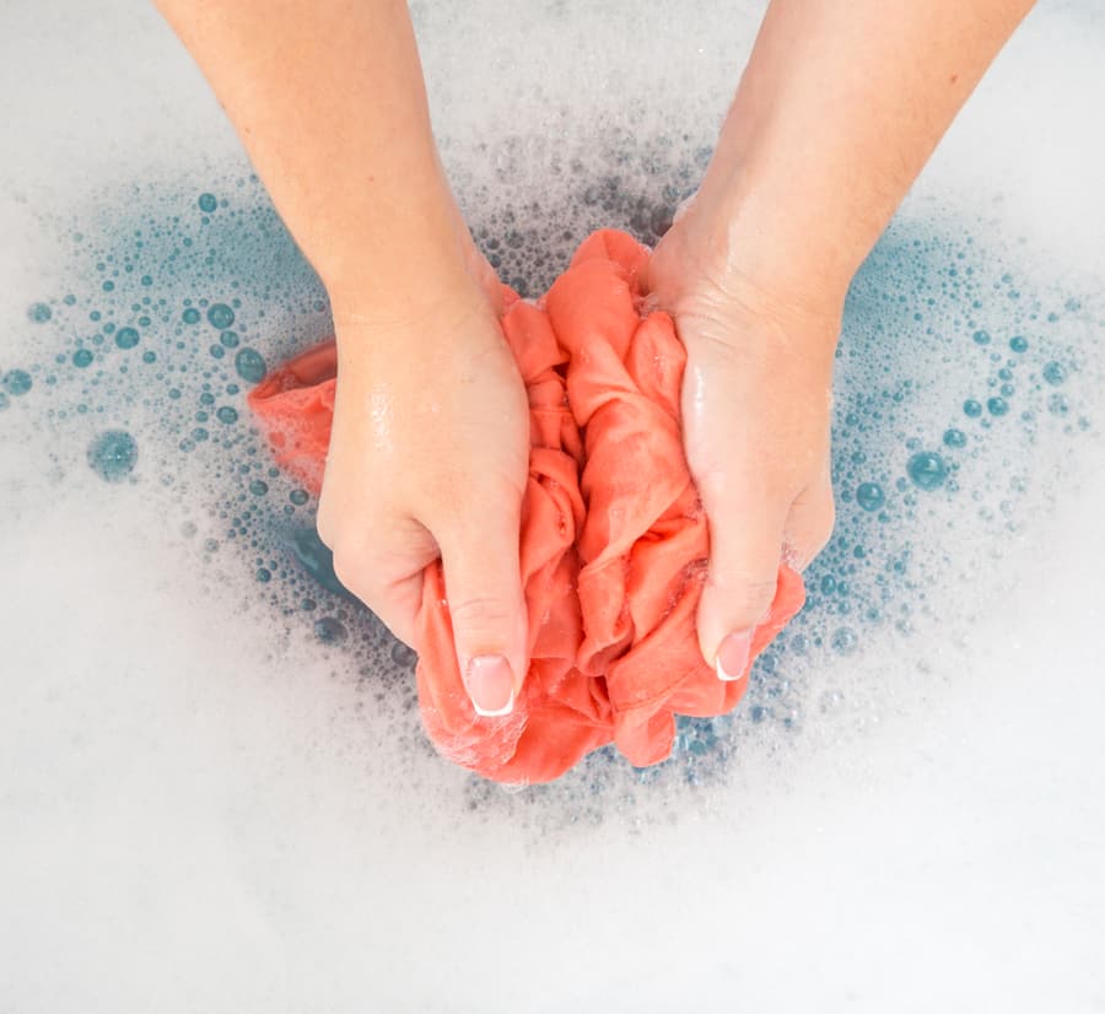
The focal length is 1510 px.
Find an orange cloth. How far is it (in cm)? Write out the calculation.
Position in the image: (573, 530)
Endpoints: (578, 251), (598, 746)
Size in the image = sqrt((598 - 578)^2 + (746 - 251)^2) = 495 px
True size ≈ 15.5 cm
Distance from the camera = focal length * true size / size in the image = 1510 * 15.5 / 495 = 47.3 cm
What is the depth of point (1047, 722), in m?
0.585
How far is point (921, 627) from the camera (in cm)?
58.4
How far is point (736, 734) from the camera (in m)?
0.581
